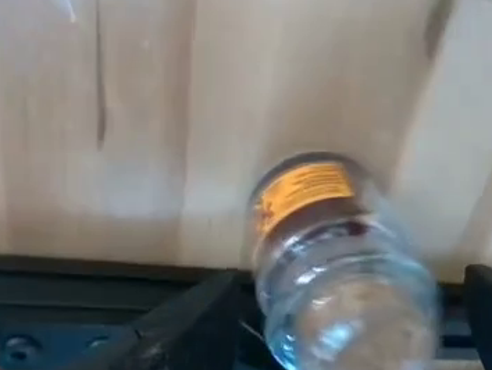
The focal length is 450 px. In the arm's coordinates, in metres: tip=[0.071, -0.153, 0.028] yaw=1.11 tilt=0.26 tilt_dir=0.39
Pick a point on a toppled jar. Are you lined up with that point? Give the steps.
Toppled jar: pixel (346, 285)
Going straight down, the gripper lands at: (349, 283)
Error right in the picture ~ -0.003 m
Error up in the picture ~ 0.006 m
Picture right, in the arm's axes = (cos(yaw), sin(yaw)) = (cos(1.11), sin(1.11)) = (0.445, 0.896)
Picture up, in the arm's axes = (-sin(yaw), cos(yaw)) = (-0.896, 0.445)
Move = error right * picture right + error up * picture up = -0.003 * (0.445, 0.896) + 0.006 * (-0.896, 0.445) = (-0.007, 0.000) m
Target = tip + move = (0.071, -0.153) + (-0.007, 0.000) = (0.064, -0.153) m
Distance to move = sqrt((-0.007)**2 + 0.000**2) = 0.007 m
Lined up (within 0.02 m)? 0.007 < 0.02, so yes
